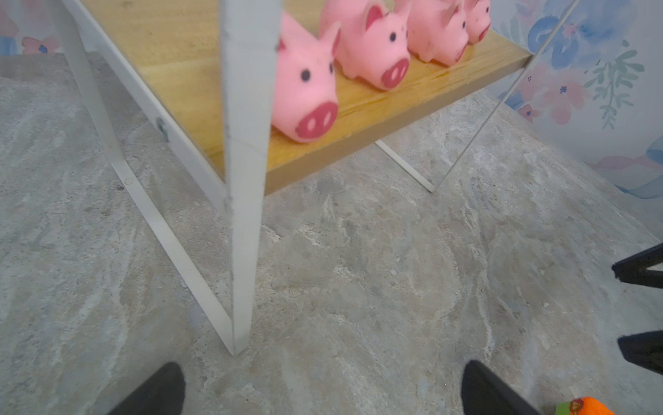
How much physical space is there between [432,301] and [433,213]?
11.0 centimetres

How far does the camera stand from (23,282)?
190 mm

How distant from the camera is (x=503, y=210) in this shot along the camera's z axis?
39.2 cm

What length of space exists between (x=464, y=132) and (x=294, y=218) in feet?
1.166

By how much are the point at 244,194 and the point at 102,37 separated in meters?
0.085

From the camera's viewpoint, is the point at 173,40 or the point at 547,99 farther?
the point at 547,99

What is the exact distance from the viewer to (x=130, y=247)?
0.224m

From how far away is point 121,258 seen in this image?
217 millimetres

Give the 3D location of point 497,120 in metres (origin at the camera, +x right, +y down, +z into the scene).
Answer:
(0.316, -0.155, 0.559)

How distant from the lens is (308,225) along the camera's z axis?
0.286 m

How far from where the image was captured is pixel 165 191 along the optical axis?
0.868 ft

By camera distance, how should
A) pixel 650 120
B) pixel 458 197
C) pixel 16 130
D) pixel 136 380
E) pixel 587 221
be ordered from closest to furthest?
pixel 136 380
pixel 16 130
pixel 458 197
pixel 587 221
pixel 650 120

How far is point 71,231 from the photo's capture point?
219 mm

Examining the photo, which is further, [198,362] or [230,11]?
[198,362]

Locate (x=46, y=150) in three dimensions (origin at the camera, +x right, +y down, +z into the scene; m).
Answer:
(-0.261, -0.049, 0.255)

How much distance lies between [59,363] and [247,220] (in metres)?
0.184

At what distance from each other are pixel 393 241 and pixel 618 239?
1.215ft

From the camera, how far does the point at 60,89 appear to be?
0.995 feet

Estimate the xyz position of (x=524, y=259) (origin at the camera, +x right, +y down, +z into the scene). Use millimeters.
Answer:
(227, 57, 344)

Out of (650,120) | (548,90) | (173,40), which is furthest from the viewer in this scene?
(548,90)

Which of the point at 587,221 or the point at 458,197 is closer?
the point at 458,197

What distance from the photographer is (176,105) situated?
0.092m

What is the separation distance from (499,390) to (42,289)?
27.0 centimetres
